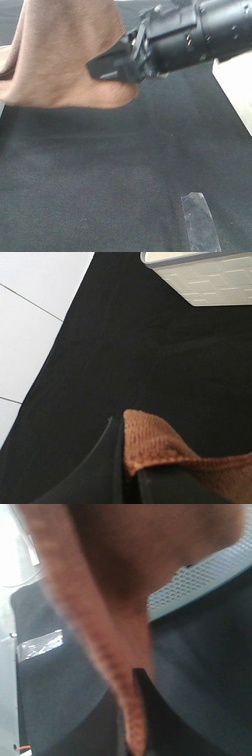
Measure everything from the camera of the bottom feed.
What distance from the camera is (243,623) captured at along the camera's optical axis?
41.6cm

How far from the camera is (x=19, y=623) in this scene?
21.86 inches

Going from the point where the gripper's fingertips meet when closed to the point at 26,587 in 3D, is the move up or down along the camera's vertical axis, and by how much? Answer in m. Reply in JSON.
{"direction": "up", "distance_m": 0.129}

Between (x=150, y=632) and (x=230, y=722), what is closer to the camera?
(x=230, y=722)

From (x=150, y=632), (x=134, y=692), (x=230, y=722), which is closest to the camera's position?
(x=134, y=692)

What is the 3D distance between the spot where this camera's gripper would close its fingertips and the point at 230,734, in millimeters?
261

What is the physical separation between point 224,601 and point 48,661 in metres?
0.326

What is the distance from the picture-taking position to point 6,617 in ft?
4.875

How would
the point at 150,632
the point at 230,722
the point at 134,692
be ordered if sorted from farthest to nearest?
the point at 150,632 → the point at 230,722 → the point at 134,692

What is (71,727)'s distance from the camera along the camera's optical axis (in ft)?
1.260

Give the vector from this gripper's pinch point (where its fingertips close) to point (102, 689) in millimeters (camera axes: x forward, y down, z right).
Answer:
(285, 63, -37)

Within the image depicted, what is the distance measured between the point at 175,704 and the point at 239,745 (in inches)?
3.52

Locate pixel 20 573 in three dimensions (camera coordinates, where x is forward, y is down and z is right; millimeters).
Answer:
(1743, -374, -695)

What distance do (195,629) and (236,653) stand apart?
7.6 cm

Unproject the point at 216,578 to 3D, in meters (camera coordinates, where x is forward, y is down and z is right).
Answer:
(0.449, -0.088, 0.156)

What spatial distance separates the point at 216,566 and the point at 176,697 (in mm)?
218

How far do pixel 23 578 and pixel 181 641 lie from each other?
1.521 meters

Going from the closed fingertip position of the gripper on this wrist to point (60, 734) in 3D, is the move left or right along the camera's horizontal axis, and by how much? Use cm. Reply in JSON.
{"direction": "left", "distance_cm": 9.4}

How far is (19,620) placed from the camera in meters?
0.563

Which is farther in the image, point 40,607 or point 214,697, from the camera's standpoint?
point 40,607

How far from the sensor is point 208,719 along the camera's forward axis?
13.54 inches

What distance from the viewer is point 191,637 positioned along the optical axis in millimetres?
426

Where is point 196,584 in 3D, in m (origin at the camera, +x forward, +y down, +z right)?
(0.428, -0.075, 0.116)

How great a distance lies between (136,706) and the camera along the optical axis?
92mm

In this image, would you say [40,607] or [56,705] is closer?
[56,705]

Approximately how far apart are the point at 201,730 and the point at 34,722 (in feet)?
0.800

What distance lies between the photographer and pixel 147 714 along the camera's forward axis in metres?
0.081
